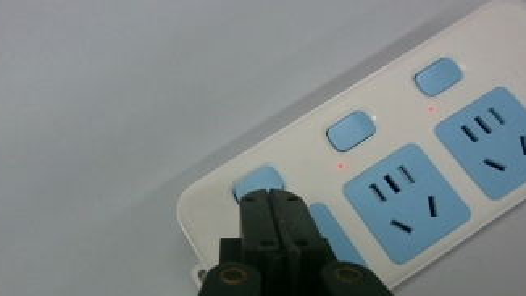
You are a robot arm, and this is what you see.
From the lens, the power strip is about 130 millimetres away.
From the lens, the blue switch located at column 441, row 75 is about 138 millimetres away.
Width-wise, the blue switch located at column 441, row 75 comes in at 10 millimetres.
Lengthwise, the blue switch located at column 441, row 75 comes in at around 19 millimetres.
